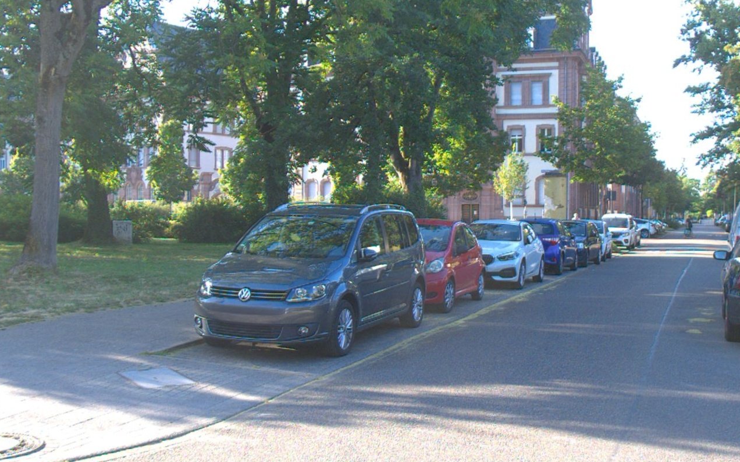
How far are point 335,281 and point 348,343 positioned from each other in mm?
728

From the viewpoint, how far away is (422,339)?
482 inches

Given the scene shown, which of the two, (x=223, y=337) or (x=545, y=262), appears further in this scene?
(x=545, y=262)

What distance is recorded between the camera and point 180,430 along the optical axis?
723 centimetres

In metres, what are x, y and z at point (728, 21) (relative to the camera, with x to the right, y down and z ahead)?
(30.00, -16.74, 77.75)

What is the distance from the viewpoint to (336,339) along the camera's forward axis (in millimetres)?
10476

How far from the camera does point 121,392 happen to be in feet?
27.8

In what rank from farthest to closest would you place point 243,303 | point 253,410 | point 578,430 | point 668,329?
point 668,329 > point 243,303 > point 253,410 > point 578,430

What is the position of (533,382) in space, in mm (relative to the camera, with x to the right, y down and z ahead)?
(1549, 1364, 8881)

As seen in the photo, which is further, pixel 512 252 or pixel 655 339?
pixel 512 252

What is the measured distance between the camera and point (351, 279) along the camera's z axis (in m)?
10.9

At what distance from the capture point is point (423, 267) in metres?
13.0

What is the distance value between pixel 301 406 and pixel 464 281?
8.56 metres

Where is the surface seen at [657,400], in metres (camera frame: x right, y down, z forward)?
(2.42, 1.36, 7.89)

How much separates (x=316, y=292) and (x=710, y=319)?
23.3 feet

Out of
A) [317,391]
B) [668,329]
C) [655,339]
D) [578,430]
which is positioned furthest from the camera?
[668,329]

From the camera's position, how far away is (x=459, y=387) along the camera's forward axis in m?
8.70

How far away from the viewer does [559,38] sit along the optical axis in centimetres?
4548

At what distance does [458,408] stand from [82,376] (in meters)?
3.74

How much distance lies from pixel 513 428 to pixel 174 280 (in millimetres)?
12176

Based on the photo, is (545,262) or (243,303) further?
(545,262)

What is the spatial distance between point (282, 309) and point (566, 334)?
4.32m

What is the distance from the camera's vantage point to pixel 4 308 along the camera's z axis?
1346 cm
